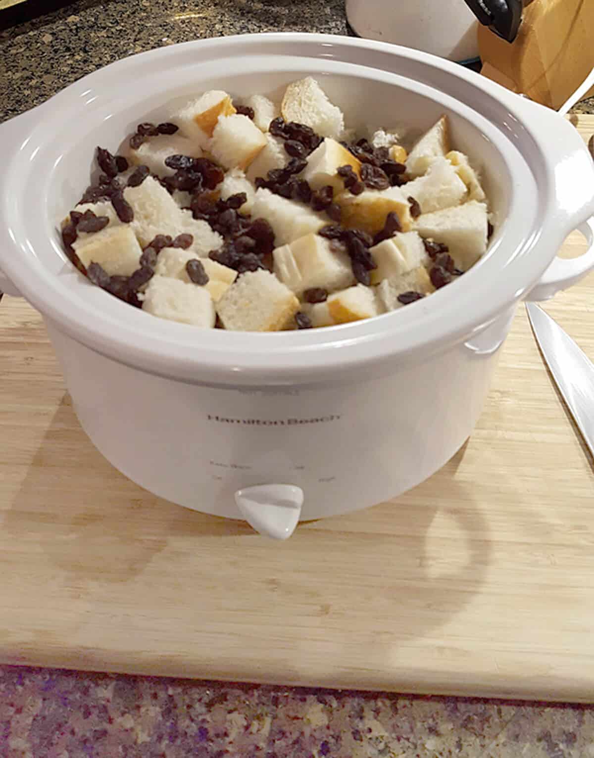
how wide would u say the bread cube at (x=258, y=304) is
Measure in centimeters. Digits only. 4
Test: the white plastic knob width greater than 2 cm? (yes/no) Yes.
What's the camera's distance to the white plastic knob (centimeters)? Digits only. 47
